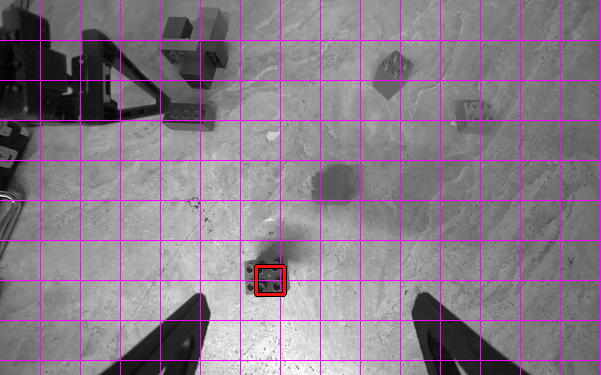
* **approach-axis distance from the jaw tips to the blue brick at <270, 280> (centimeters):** 8.2
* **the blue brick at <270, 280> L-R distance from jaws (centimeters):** 3.6 to the left
